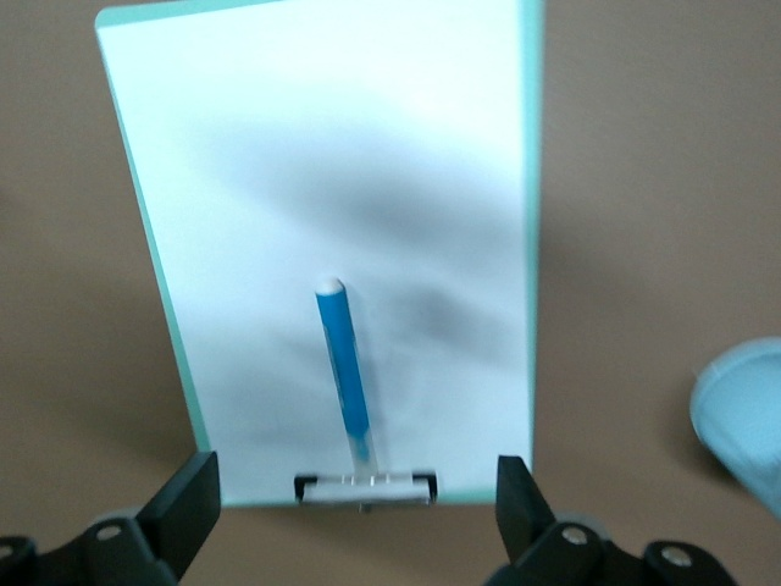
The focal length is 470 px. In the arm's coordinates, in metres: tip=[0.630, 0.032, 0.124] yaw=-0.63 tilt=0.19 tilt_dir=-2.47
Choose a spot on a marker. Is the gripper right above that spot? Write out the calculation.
Marker: at (344, 366)
Going straight down, the gripper lands at: (384, 332)
Offset right in the picture ≈ -0.023 m
Offset up in the picture ≈ -0.016 m
Picture right, in the arm's axes = (cos(yaw), sin(yaw)) = (cos(-0.63), sin(-0.63)) = (0.808, -0.589)
Picture up, in the arm's axes = (-sin(yaw), cos(yaw)) = (0.589, 0.808)
Move = offset right × picture right + offset up × picture up = -0.023 × (0.808, -0.589) + (-0.016) × (0.589, 0.808) = (-0.028, 0.001) m
Target = tip + move = (0.630, 0.032) + (-0.028, 0.001) = (0.602, 0.033) m
Distance to move = √((-0.028)² + 0.001²) = 0.028 m
Lined up (within 0.02 m)? 0.028 ≥ 0.02, so no
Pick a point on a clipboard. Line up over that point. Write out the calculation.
Clipboard: at (366, 184)
Going straight down, the gripper lands at: (384, 332)
Offset right in the picture ≈ -0.009 m
Offset up in the picture ≈ 0.087 m
Picture right, in the arm's axes = (cos(yaw), sin(yaw)) = (cos(-0.63), sin(-0.63)) = (0.808, -0.589)
Picture up, in the arm's axes = (-sin(yaw), cos(yaw)) = (0.589, 0.808)
Move = offset right × picture right + offset up × picture up = -0.009 × (0.808, -0.589) + 0.087 × (0.589, 0.808) = (0.044, 0.076) m
Target = tip + move = (0.630, 0.032) + (0.044, 0.076) = (0.674, 0.108) m
Distance to move = √(0.044² + 0.076²) = 0.088 m
Lined up already (within 0.02 m)? 0.088 ≥ 0.02, so no
